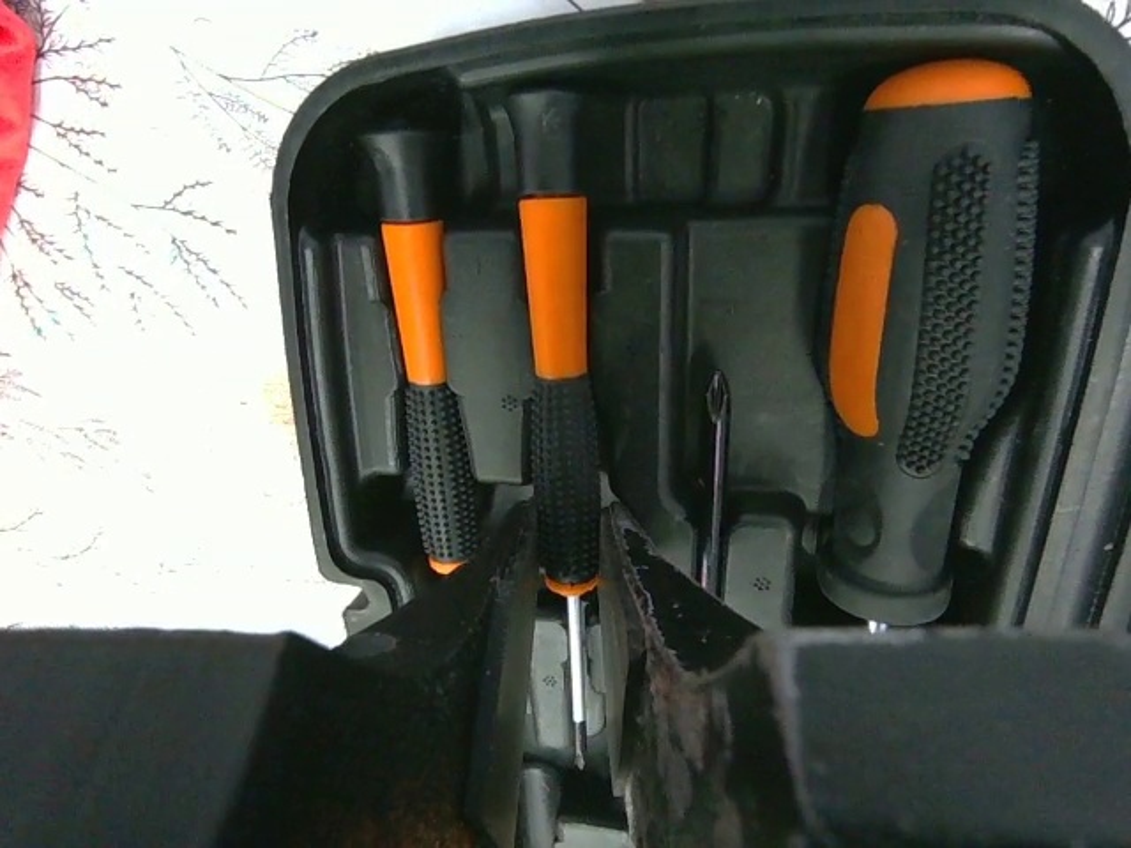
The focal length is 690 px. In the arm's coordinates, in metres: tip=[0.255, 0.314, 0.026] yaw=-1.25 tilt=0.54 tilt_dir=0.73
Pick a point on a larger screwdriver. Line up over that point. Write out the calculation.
Larger screwdriver: at (937, 237)
Where the gripper would land: (568, 518)
Offset right in the picture ≈ 0.060 m
Offset up in the picture ≈ 0.061 m
Picture right, in the arm's axes = (cos(yaw), sin(yaw)) = (cos(-1.25), sin(-1.25)) = (0.315, -0.949)
Picture up, in the arm's axes = (-sin(yaw), cos(yaw)) = (0.949, 0.315)
Move = offset right · picture right + offset up · picture up = 0.060 · (0.315, -0.949) + 0.061 · (0.949, 0.315) = (0.077, -0.038) m
Target = tip + move = (0.255, 0.314) + (0.077, -0.038) = (0.332, 0.276) m
Distance to move = √(0.077² + (-0.038)²) = 0.086 m
Lined up before the move (within 0.02 m)? 0.086 ≥ 0.02, so no
